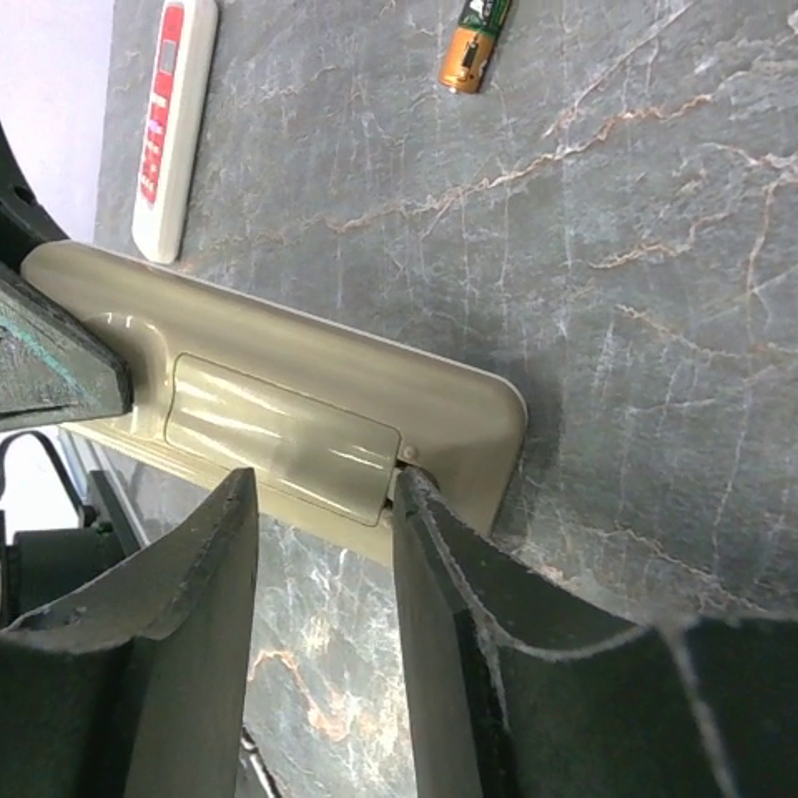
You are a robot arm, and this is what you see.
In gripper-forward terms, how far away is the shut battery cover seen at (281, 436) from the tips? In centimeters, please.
About 1.2 centimeters.

